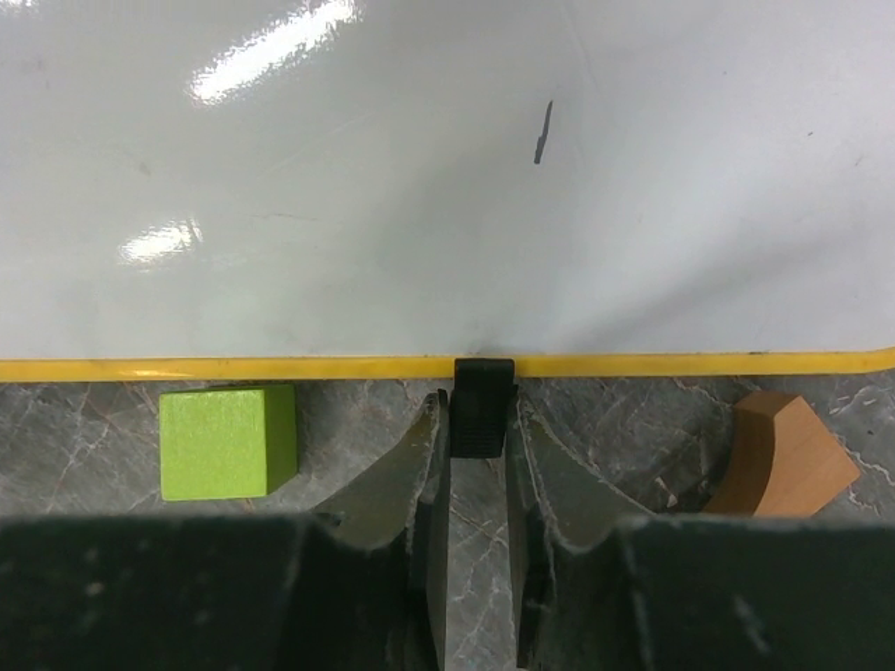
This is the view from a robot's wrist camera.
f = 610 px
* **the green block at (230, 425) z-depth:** 139 mm
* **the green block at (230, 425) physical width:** 31 mm
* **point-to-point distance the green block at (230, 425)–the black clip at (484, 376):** 60 mm
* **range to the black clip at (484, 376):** 138 mm
